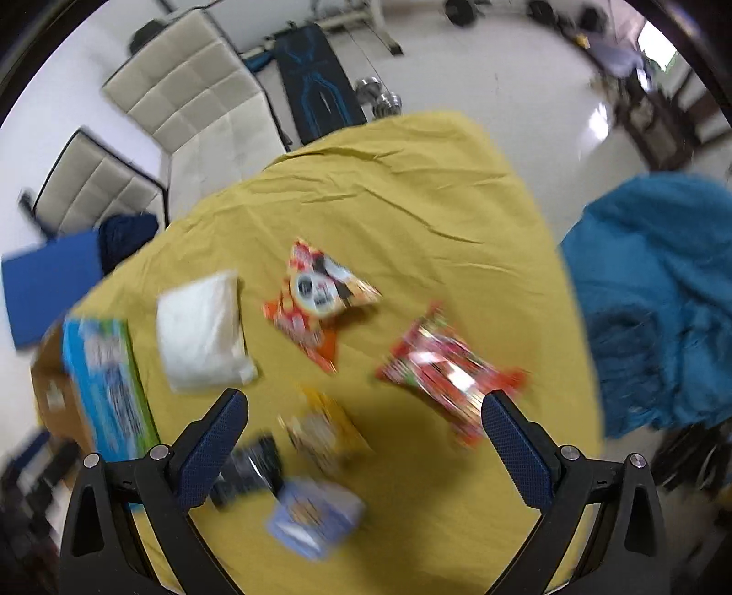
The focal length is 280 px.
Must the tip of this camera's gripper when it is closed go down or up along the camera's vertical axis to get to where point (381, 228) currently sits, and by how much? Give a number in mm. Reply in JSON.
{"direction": "up", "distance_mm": 109}

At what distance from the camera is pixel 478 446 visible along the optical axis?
216 millimetres

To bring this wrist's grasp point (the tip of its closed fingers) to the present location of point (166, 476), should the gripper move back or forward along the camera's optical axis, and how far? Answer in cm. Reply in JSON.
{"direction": "back", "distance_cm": 7.1}

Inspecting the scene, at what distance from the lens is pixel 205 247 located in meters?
0.278

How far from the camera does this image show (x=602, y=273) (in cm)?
41.1

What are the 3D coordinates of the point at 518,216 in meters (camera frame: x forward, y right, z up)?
(0.223, 0.144, 0.087)

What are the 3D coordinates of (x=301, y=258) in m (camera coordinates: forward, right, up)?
(0.225, -0.051, 0.043)

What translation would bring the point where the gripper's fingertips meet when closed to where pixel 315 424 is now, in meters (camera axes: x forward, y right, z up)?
(0.084, -0.040, -0.056)

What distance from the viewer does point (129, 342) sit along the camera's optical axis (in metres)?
0.291

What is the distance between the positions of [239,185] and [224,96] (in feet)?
2.269

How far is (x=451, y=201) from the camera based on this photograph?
9.18 inches

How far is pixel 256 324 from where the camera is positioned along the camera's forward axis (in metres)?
0.264

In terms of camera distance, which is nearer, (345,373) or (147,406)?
(345,373)

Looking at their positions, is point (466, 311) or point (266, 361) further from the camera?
point (266, 361)

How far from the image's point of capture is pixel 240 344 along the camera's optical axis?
26.0 centimetres

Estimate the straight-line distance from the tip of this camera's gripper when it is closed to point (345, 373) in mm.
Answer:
118

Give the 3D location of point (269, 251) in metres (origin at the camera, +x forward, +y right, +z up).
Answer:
(0.263, -0.093, 0.059)

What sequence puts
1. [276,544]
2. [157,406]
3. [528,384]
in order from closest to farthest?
[528,384]
[276,544]
[157,406]

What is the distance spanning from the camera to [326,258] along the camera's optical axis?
0.743 feet

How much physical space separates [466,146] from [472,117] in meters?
1.091

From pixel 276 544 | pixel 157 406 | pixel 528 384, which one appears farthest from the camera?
pixel 157 406

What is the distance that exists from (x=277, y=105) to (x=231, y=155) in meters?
0.732

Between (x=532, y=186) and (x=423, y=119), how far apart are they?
967 millimetres

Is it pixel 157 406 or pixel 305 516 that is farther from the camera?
pixel 157 406

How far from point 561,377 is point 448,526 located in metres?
0.183

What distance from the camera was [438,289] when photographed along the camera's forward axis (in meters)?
0.228

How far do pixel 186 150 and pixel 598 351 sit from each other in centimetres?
127.5
